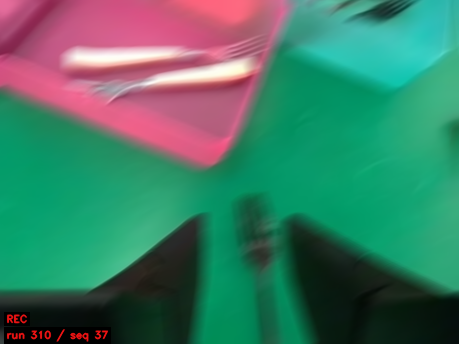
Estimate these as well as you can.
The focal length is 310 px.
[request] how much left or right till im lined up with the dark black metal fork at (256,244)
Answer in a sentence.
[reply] It comes to 0.023 m right.
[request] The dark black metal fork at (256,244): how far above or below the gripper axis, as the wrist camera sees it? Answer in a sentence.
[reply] Move 0.088 m down.
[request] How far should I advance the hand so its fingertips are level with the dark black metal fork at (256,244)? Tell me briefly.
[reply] Roughly 0.130 m ahead of the tips.
